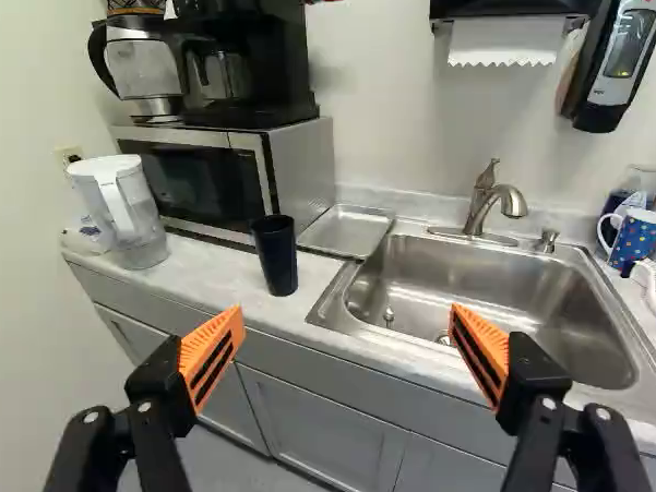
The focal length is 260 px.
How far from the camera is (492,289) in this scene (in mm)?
764

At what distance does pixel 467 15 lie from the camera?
489 mm

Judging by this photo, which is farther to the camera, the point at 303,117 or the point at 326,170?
the point at 326,170

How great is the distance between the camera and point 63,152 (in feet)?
2.54

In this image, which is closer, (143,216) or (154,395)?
(154,395)

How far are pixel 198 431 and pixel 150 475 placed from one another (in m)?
1.39

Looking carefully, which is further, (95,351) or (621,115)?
(95,351)

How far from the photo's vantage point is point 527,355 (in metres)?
0.11

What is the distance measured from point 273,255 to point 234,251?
11.30 inches

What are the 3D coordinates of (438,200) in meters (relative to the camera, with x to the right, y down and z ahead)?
(0.373, -0.153, 0.858)

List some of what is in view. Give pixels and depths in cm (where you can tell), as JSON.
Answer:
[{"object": "faucet", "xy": [490, 202], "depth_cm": 65.9}, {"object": "water pitcher", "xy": [121, 213]}, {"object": "blue dotted mug", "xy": [635, 238], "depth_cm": 55.8}, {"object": "sink", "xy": [481, 296], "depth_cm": 78.3}, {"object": "flat metal tray", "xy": [347, 231], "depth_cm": 84.5}, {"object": "microwave", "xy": [209, 176], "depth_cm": 68.6}]

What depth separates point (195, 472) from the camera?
1.02m

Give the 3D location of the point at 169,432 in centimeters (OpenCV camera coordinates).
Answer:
(-5.9, 6.9, 9.7)

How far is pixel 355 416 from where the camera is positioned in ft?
1.88

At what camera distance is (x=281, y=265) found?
55.5 cm

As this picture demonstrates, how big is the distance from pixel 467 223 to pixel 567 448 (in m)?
0.76

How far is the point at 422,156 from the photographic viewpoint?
83.8cm

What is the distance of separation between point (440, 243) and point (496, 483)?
58.1cm
